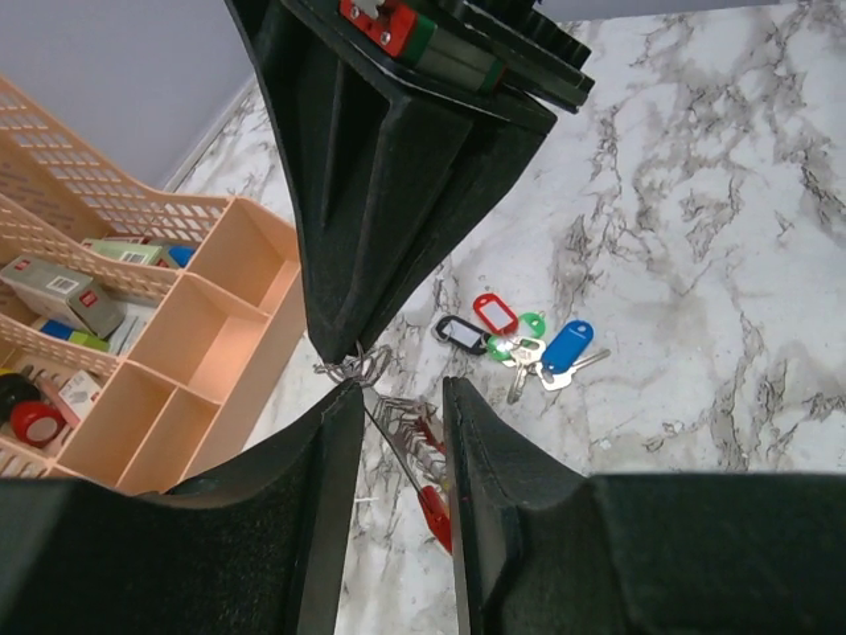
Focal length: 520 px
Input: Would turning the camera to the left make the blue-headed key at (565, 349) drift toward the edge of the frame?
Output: yes
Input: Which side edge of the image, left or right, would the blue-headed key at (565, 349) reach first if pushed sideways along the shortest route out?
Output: right
